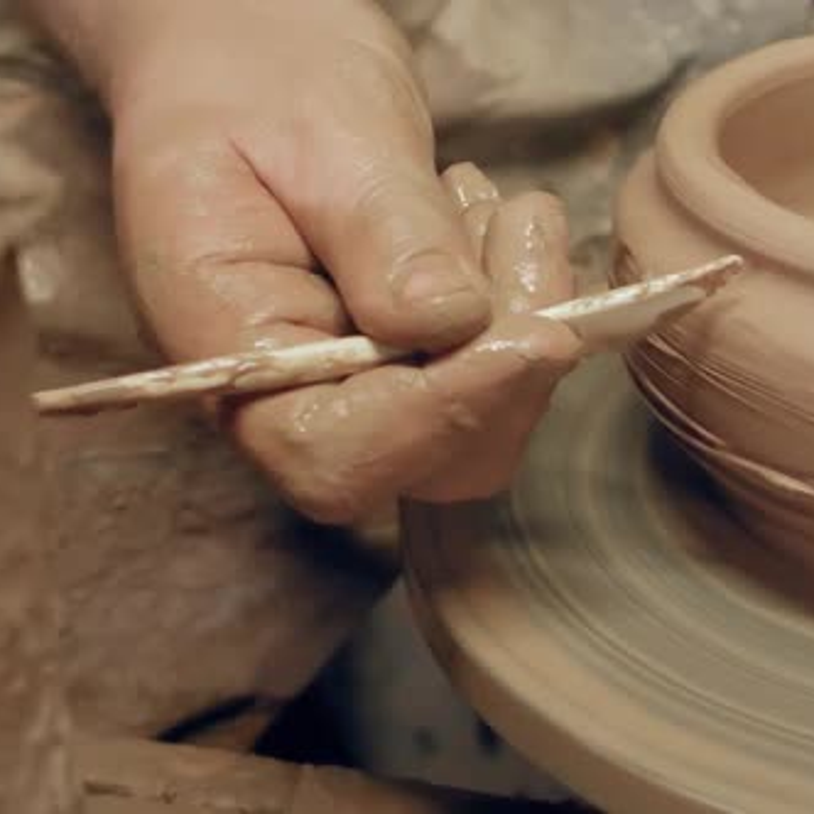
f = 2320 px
The wooden modeling tool — real length?
a: 23.8 cm b: 15.5 cm c: 10.1 cm d: 36.6 cm
Answer:
b
